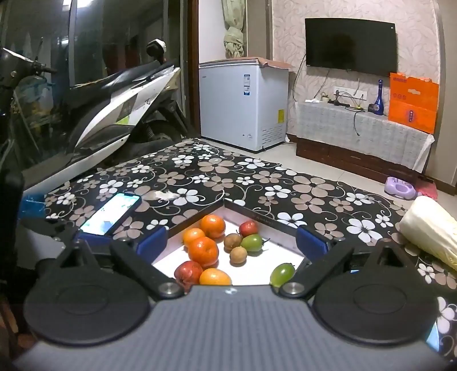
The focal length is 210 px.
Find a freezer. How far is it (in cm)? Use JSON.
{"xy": [243, 102], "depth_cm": 186.7}
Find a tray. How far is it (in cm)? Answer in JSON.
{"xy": [267, 223], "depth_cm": 31.7}
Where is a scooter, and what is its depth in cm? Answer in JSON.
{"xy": [99, 114], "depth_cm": 93.9}
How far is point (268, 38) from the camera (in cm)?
201.1
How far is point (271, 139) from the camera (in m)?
2.095
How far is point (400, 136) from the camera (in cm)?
118.2
